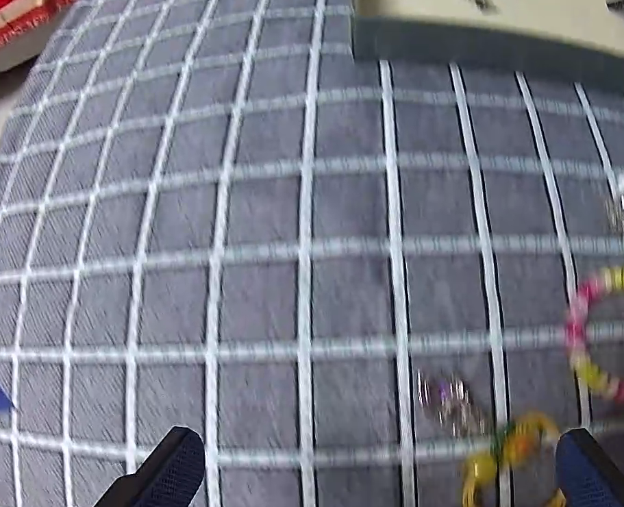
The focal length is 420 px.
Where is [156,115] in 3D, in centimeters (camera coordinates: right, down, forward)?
(-9.0, -8.0, 22.3)

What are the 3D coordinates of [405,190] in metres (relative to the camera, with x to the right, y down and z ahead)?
(0.041, -0.029, 0.186)

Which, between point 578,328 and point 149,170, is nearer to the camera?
point 578,328

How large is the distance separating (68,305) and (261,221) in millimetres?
106

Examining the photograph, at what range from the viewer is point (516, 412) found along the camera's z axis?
0.144 metres

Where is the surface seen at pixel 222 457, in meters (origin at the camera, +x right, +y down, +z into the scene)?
(-0.038, 0.079, 0.153)

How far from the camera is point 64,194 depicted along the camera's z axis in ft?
0.698

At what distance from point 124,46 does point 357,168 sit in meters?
0.203

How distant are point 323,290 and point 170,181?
9.7cm

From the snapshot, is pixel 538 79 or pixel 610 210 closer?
pixel 610 210

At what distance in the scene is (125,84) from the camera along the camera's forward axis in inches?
9.41

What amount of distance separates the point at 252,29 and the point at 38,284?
0.193 metres

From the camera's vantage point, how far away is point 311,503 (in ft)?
0.466

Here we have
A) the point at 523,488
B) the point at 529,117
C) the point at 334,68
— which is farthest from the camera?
the point at 334,68

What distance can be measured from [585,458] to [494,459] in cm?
6.7

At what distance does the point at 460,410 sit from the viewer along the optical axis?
0.148m

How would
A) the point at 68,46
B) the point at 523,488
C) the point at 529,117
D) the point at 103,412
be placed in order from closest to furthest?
the point at 523,488 → the point at 103,412 → the point at 529,117 → the point at 68,46

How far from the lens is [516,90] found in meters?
0.205

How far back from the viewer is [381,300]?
0.553ft

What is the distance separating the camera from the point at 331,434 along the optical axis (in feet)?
0.496

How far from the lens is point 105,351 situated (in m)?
0.175

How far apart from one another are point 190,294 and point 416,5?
0.723 feet
